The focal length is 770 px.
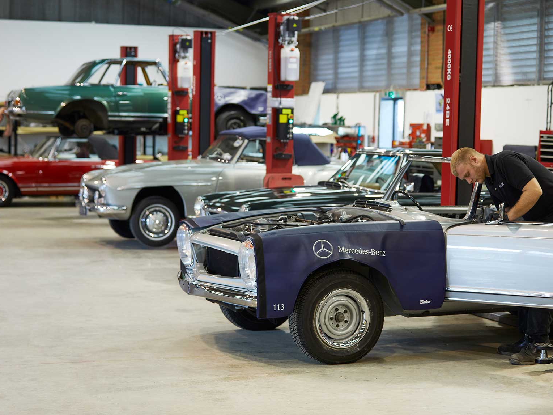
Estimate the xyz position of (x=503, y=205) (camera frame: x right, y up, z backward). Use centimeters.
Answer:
(153, 1, -523)

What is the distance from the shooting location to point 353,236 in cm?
512

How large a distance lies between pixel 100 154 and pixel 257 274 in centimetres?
1220

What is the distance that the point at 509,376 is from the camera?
16.8 feet

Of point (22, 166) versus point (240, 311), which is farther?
point (22, 166)

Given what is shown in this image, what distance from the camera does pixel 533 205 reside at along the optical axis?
525cm

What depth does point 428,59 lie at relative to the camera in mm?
17623

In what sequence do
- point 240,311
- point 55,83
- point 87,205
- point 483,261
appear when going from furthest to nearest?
point 55,83 > point 87,205 > point 240,311 > point 483,261

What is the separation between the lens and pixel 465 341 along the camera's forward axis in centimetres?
612

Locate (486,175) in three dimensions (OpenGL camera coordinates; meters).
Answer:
(1.48, 0.23, -5.47)

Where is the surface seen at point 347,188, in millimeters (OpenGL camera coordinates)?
(802, 216, -8698)

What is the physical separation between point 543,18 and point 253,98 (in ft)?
20.7

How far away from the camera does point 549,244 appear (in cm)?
504

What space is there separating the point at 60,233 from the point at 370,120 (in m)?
8.86

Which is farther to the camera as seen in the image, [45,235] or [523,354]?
[45,235]

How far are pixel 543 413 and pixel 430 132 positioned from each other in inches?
488

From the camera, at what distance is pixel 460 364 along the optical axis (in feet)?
17.7

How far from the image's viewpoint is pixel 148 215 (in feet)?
35.8

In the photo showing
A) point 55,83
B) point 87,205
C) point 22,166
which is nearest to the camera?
point 87,205

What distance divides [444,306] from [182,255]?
2.01 meters

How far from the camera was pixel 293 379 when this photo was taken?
4.95m

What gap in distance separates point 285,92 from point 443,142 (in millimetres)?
3591

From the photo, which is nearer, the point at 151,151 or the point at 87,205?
the point at 87,205
